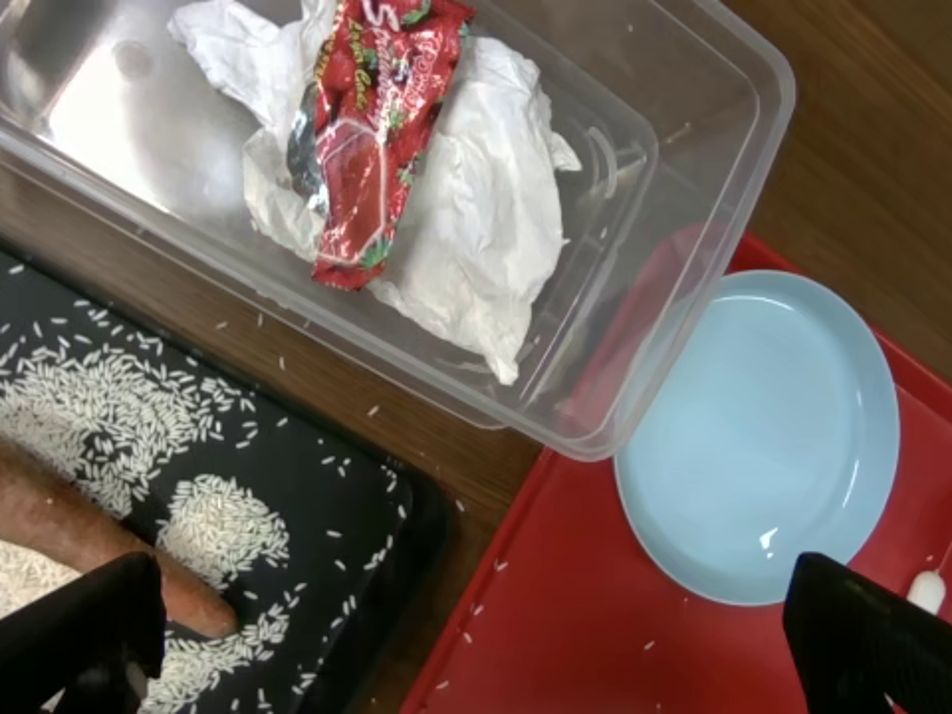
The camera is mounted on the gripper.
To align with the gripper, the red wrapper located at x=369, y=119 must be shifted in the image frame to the right.
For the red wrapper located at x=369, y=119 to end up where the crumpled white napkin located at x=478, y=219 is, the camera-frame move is 4.7 centimeters to the right, 3.8 centimeters down and 2.5 centimeters forward.
